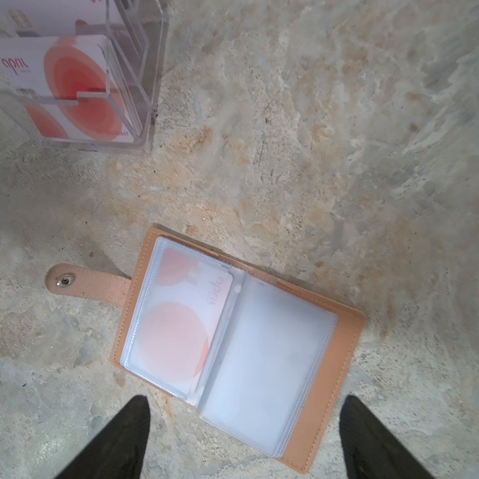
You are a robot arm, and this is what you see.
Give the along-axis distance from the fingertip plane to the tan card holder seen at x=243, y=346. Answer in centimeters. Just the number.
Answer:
7.3
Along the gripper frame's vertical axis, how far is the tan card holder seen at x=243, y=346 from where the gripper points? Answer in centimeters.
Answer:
down: 4.5
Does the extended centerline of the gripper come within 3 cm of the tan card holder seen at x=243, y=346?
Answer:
No
